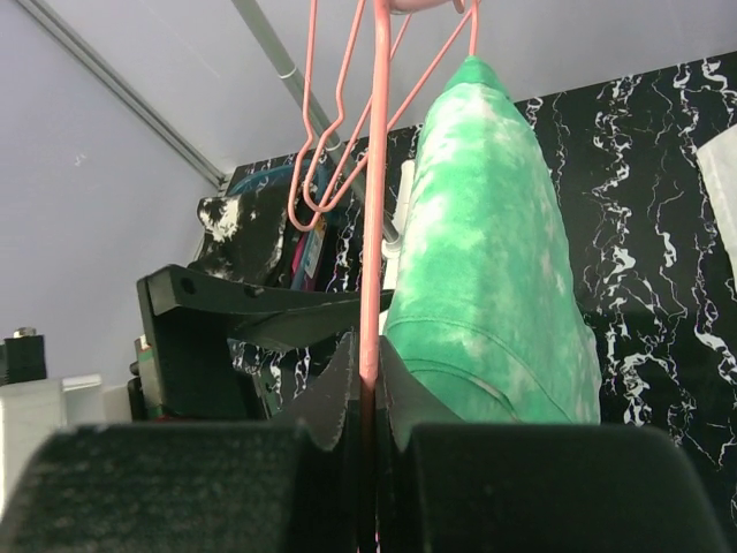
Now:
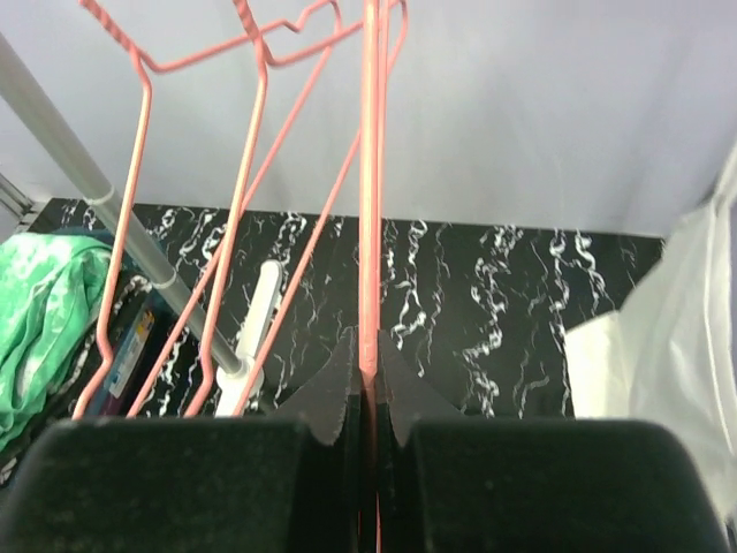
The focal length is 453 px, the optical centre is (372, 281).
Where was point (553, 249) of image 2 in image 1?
[676, 83]
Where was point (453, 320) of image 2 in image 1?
[578, 168]
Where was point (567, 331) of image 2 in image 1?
[699, 148]
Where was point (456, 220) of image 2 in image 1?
[571, 87]
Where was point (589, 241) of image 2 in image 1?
[718, 64]
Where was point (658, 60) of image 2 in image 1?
out of view
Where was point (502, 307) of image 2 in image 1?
[627, 145]
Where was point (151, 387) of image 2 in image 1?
[333, 271]
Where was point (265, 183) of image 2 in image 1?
[393, 101]
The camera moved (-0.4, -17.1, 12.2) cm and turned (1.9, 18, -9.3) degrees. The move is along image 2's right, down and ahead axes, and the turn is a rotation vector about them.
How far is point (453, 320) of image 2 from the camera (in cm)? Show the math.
Match in image 1: (578, 168)
Lens distortion: small
With the camera's turn undone = (578, 168) rotated by (-1.9, -18, 9.3) degrees = (436, 214)
Shift in y = 214 − 320 = -106 px
Pixels from centre = 214 − 281 = -67 px
Depth = (focal length × move down − pixels from centre × move ahead) / shift = (453 × (-17.1) − (-67) × 12.2) / (-106) = (-7746.3 − (-817.4)) / (-106) = -6928.9 / (-106) = 65.4 cm
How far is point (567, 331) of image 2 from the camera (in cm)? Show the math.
Match in image 1: (699, 148)
Lens distortion: small
With the camera's turn undone = (699, 148) rotated by (-1.9, -18, 9.3) degrees = (529, 218)
Shift in y = 218 − 331 = -113 px
Pixels from centre = 218 − 281 = -63 px
Depth = (focal length × move down − pixels from centre × move ahead) / shift = (453 × (-17.1) − (-63) × 12.2) / (-113) = (-7746.3 − (-768.6)) / (-113) = -6977.7 / (-113) = 61.7 cm
